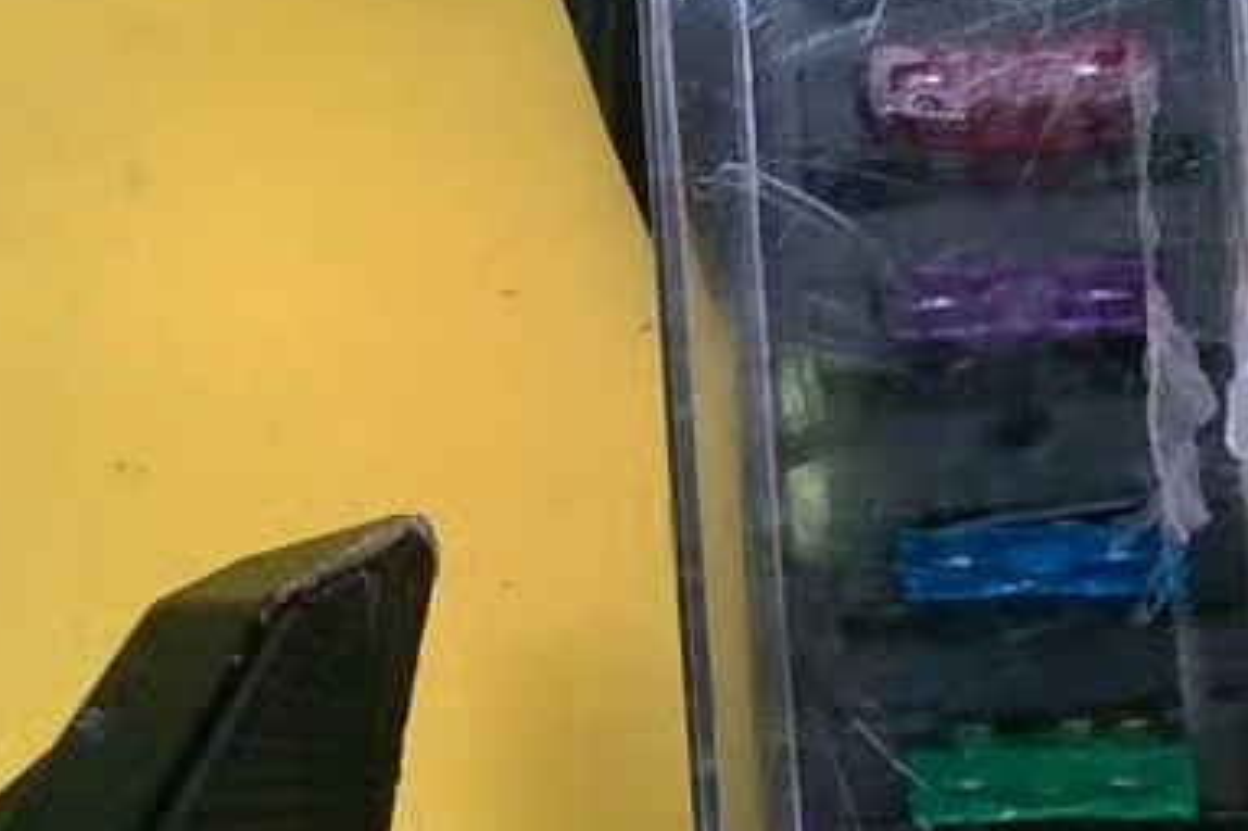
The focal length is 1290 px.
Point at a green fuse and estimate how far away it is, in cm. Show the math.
Location: (988, 780)
Opposite edges: (911, 780), (1194, 772)
Span in the image = √((1194 − 911)² + (780 − 772)²) = 283 px
Physical span ≈ 2.1 cm
Depth = focal length × physical span / span in the image = 1290 × 2.1 / 283 = 9.6 cm
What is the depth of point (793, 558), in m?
0.101
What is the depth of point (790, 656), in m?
0.101
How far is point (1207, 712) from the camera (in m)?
0.095
